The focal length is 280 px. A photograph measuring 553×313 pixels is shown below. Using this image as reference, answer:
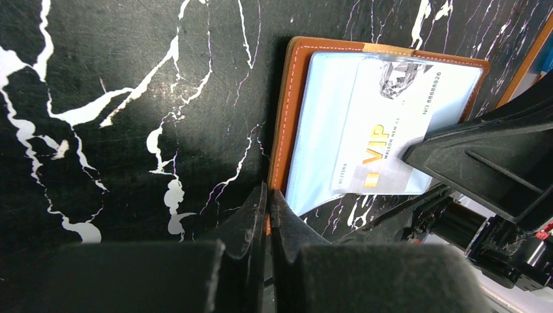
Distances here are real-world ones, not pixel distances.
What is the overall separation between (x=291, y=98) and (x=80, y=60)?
0.259 ft

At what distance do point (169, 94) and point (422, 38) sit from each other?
18.0 cm

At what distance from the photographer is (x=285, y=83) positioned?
4.77 inches

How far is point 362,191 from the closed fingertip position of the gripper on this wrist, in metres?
0.073

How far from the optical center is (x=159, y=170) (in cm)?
10.7

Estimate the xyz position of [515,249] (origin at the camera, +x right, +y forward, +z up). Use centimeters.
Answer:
(31.6, 36.0, -11.7)

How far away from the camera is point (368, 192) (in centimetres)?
18.9

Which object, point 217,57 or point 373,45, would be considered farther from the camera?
point 373,45

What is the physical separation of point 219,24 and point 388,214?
0.302 meters

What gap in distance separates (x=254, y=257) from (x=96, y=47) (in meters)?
0.072

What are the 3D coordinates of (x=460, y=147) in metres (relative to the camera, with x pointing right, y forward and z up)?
(0.115, 0.170, 0.007)

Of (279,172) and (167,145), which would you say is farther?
(279,172)

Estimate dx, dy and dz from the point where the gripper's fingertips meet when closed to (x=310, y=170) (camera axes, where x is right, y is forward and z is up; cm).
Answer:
(2.4, 0.6, 1.2)

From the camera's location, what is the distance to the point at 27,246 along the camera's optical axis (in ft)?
0.290

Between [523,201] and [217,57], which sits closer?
[217,57]

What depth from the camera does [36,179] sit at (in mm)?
82

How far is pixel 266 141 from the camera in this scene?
0.138 m

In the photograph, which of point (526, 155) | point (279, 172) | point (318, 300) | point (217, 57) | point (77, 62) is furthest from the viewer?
point (526, 155)

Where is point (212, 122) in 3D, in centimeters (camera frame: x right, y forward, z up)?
(-2.4, 11.3, 1.5)

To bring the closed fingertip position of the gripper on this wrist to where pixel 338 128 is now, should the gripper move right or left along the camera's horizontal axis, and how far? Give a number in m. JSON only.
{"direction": "right", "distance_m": 0.039}

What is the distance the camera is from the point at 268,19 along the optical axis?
0.358 feet

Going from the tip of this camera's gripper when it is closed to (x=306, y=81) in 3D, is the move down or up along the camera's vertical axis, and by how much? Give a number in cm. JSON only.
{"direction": "up", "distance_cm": 5.2}

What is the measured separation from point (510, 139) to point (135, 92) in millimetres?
200

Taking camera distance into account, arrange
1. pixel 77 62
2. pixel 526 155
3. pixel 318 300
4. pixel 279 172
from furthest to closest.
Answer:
pixel 526 155
pixel 279 172
pixel 77 62
pixel 318 300

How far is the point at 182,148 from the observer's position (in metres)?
0.109

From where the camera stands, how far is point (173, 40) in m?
0.090
